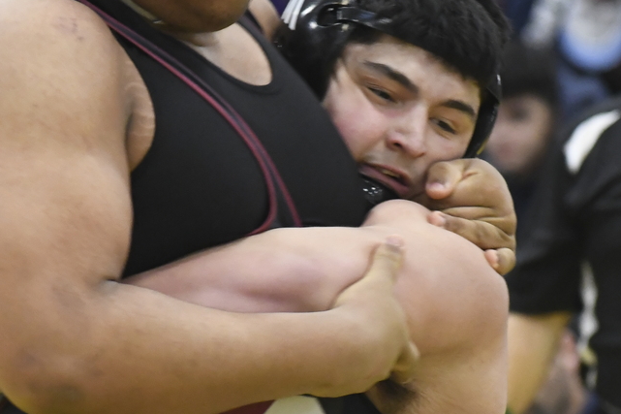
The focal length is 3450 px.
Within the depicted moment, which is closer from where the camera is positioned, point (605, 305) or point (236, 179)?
point (236, 179)

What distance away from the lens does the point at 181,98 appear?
381 cm

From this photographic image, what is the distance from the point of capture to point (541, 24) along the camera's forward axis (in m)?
12.8

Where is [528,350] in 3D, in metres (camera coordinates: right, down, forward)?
(0.51, 0.34, 8.10)

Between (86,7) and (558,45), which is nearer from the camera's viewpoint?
(86,7)

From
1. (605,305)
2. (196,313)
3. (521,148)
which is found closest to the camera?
(196,313)

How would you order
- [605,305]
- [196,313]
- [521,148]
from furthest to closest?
[521,148], [605,305], [196,313]

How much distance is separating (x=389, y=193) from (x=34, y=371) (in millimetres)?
1065

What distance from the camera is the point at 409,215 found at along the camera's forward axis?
4150 millimetres

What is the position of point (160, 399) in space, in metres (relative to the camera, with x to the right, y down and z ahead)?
(-0.15, 0.19, 3.47)

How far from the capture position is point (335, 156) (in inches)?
165

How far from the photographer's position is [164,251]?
3.74 metres

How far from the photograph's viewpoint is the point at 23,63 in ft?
11.6

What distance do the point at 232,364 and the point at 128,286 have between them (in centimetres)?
13

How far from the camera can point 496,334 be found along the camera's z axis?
4.18 meters

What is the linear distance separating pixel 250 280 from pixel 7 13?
38 centimetres

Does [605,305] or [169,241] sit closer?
[169,241]

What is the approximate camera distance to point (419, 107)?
441cm

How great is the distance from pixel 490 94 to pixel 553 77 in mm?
6755

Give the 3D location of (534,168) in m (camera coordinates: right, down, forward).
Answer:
(0.73, -0.13, 11.31)

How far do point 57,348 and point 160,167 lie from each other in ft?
1.27

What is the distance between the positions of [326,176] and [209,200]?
1.16 ft

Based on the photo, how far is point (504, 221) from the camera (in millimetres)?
4429
